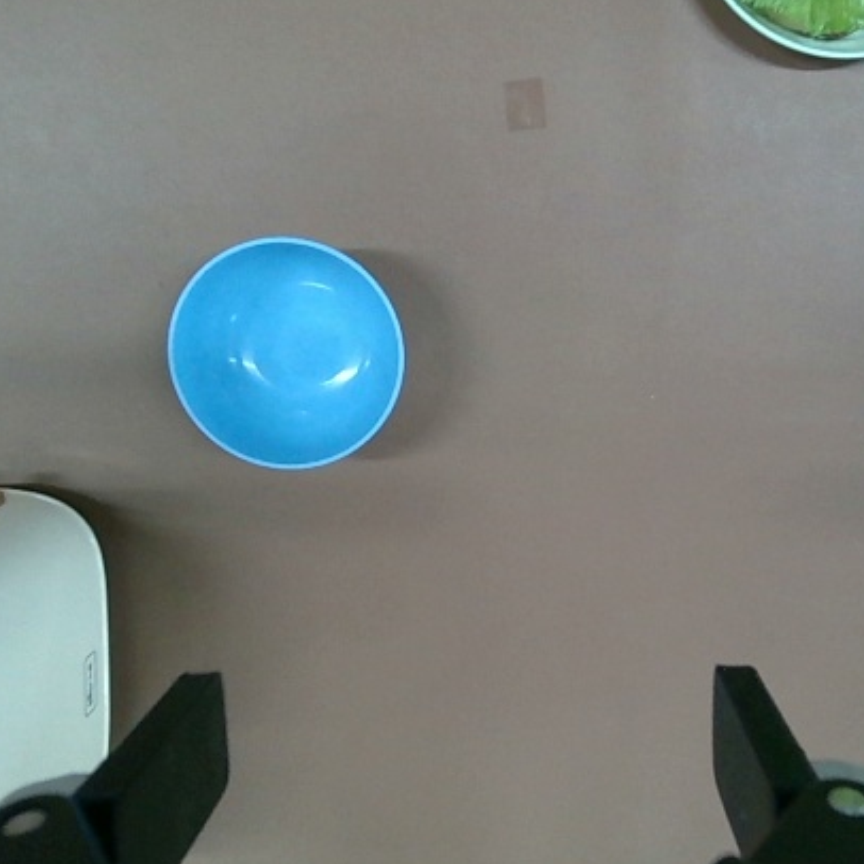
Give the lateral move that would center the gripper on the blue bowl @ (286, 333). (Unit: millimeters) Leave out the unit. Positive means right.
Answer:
-140
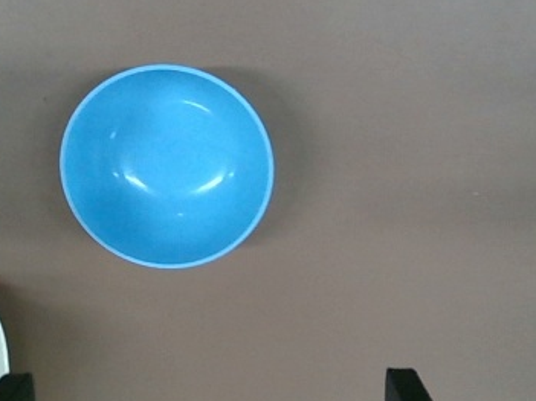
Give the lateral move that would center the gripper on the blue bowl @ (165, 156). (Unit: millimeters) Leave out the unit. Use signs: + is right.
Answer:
-50
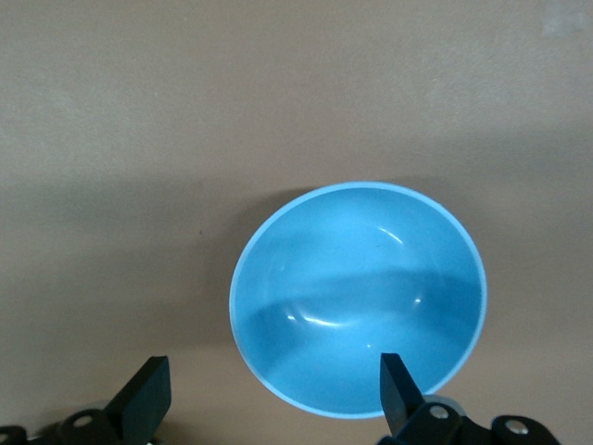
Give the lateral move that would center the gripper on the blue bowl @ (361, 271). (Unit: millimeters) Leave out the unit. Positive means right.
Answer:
+50
